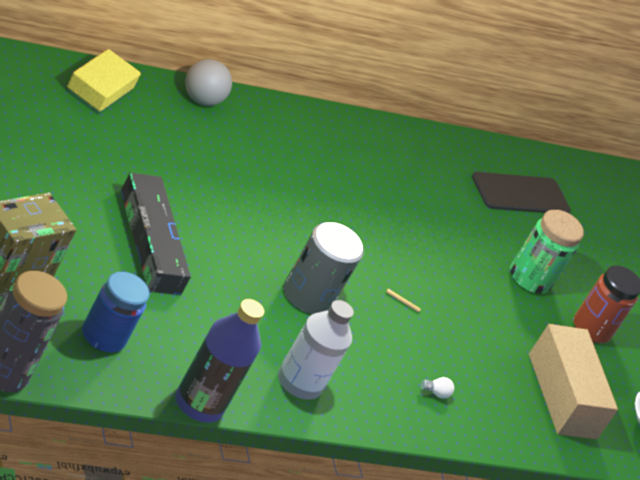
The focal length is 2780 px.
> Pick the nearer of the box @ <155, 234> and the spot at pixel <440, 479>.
the box @ <155, 234>
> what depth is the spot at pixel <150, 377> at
3.53 m
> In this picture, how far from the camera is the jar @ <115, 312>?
3.48 m
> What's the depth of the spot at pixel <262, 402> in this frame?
3.58 m
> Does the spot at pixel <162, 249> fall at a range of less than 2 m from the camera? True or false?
false
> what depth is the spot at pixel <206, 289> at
3.70 m
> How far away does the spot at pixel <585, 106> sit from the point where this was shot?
4.25 m
